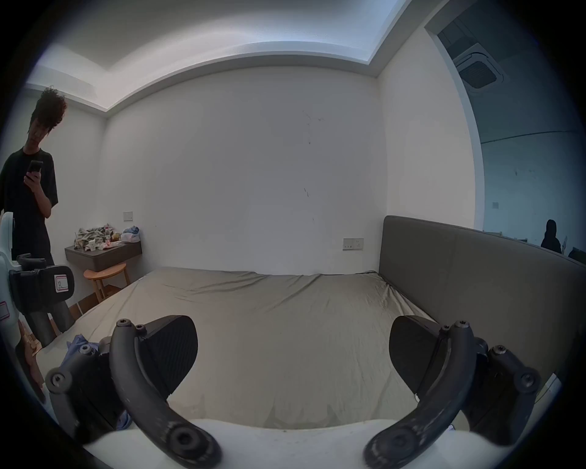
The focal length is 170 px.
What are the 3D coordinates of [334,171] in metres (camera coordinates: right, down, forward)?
(0.325, -0.490, 1.263)

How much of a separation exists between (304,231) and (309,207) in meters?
0.186

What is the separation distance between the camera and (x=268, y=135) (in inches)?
47.41

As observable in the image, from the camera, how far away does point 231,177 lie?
125.4 cm

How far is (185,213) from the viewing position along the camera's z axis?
1.290 m

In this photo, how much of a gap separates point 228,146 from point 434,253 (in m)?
1.577

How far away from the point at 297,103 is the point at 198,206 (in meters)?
1.176

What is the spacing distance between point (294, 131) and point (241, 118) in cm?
45.1

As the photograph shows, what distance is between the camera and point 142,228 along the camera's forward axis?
1296 mm

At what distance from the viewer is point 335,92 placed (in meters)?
1.131

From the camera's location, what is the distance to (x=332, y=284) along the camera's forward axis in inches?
47.73

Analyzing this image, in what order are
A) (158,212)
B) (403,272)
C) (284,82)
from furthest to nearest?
(158,212) → (284,82) → (403,272)

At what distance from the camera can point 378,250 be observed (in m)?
1.379

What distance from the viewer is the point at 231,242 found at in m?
1.345

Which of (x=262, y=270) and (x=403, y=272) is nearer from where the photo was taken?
(x=403, y=272)

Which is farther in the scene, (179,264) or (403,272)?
(179,264)

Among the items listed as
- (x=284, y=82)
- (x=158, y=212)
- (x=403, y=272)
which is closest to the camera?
(x=403, y=272)

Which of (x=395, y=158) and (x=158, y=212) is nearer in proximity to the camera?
(x=395, y=158)

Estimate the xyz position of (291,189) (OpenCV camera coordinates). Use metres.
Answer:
(-0.011, -0.340, 1.284)

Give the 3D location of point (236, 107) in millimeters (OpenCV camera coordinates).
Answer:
(-476, -1058, 1146)

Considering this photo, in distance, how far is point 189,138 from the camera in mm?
1176

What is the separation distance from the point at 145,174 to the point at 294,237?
1.554 metres

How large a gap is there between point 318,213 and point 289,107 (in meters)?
0.912
